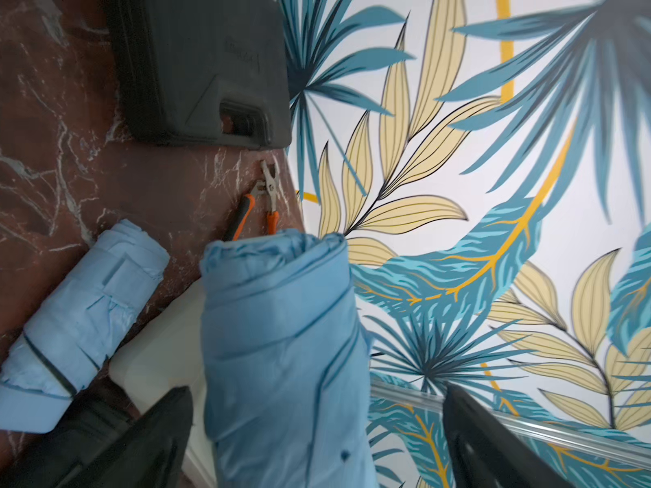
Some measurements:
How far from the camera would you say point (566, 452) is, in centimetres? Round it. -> Roughly 76 centimetres.
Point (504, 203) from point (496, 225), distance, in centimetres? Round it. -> About 5 centimetres apart.
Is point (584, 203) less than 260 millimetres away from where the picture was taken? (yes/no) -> no
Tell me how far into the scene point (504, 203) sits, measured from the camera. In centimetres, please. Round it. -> Close to 51 centimetres.
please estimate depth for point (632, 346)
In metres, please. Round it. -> The depth is 0.59 metres.
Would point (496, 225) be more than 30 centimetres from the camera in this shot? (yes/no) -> yes
